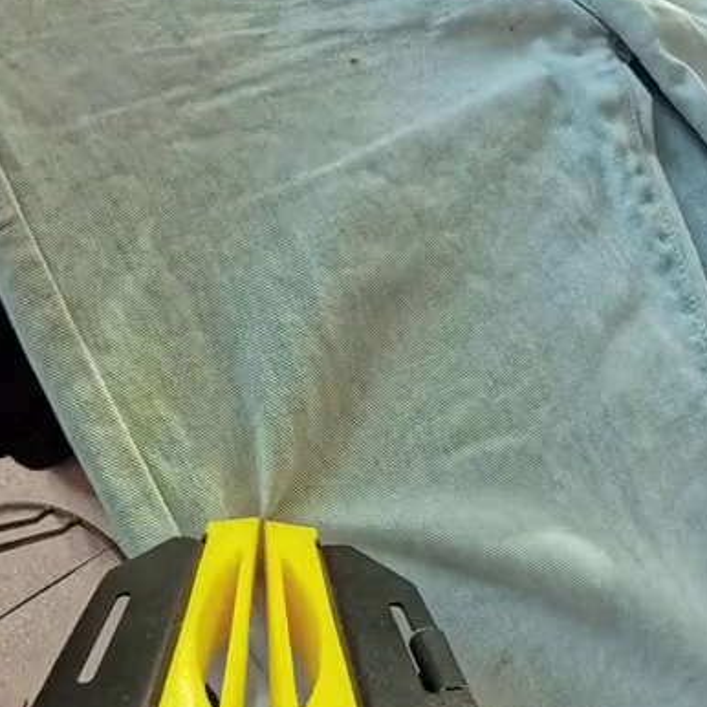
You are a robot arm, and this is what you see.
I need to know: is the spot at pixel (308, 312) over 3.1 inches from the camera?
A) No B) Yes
B
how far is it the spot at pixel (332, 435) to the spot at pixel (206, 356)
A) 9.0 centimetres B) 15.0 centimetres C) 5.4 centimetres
C
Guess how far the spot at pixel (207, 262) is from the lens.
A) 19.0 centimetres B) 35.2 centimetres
A
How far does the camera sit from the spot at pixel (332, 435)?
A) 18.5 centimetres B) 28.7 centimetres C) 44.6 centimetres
A
